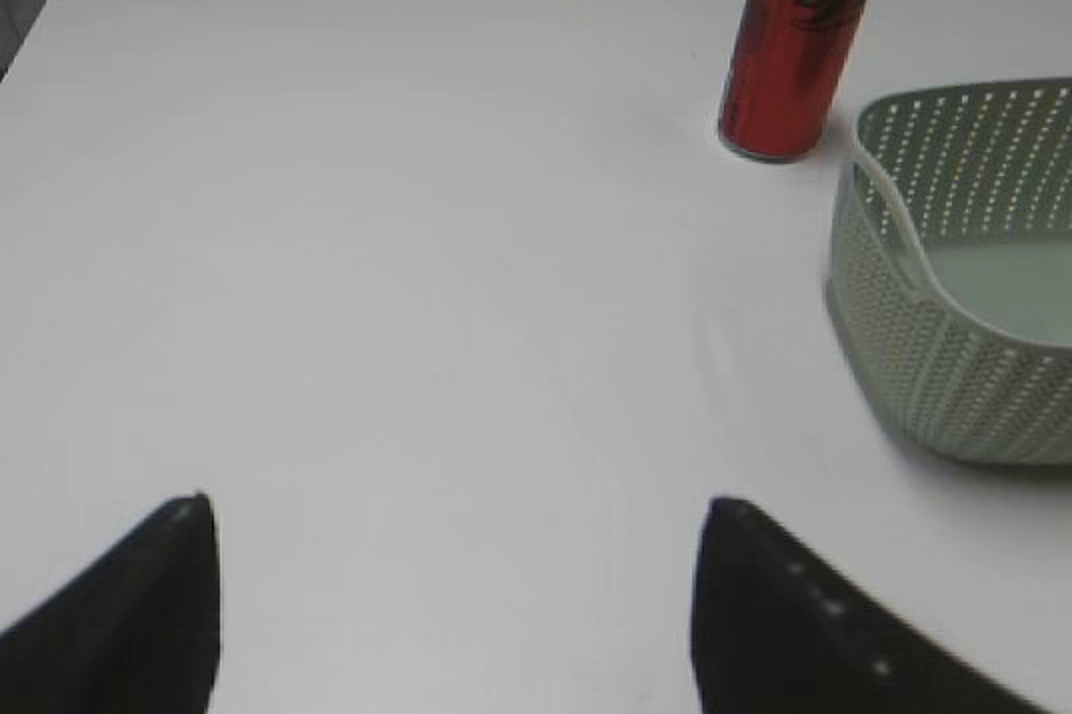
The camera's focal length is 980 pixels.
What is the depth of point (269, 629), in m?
0.364
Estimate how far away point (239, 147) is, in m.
0.561
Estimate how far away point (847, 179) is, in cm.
42.1
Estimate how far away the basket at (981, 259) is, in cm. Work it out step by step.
Actual size ≈ 16.4 cm
Opposite edges: (950, 89), (950, 455)
Size in pixels = 455 - 89 = 366 px
Depth = focal length · actual size / size in pixels = 980 · 16.4 / 366 = 43.9 cm
